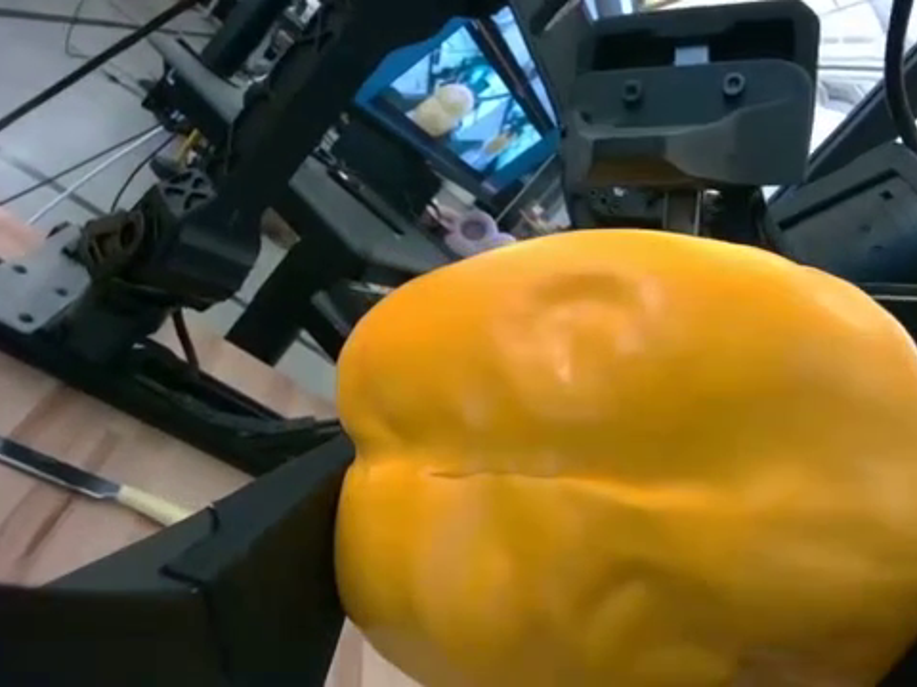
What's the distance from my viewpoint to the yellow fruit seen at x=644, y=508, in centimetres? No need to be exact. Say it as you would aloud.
Seven centimetres
